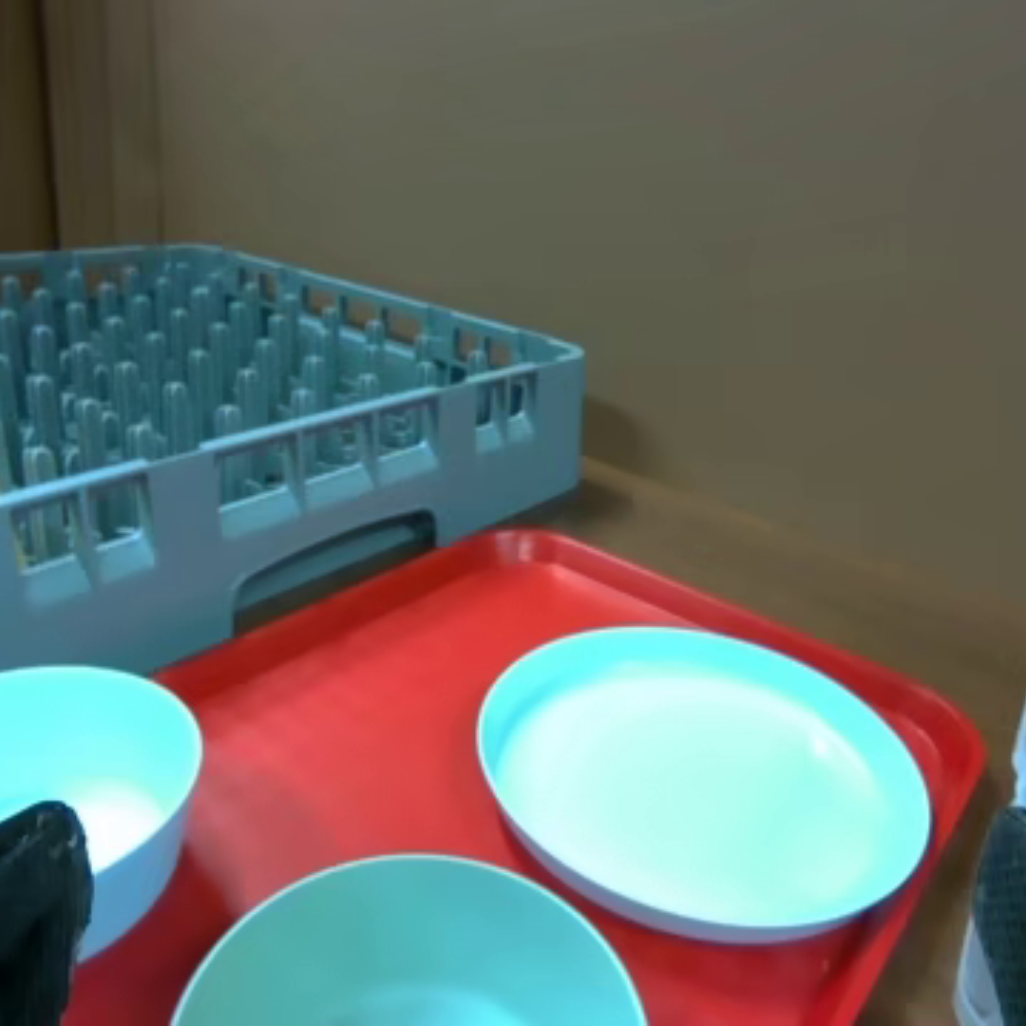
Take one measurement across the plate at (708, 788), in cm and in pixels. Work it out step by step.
Real size ~ 17.9 cm
Edge pixels: (483, 712), (918, 857)
Apparent size = sqrt((918 - 483)**2 + (857 - 712)**2) = 459 px
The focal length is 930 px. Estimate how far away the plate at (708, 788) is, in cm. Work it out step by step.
Depth = focal length * real size / apparent size = 930 * 17.9 / 459 = 36.3 cm
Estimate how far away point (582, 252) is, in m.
0.704
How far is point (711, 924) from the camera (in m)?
0.304
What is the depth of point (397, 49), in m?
0.759
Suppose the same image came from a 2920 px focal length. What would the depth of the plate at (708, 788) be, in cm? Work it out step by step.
Depth = focal length * real size / apparent size = 2920 * 17.9 / 459 = 113.9 cm
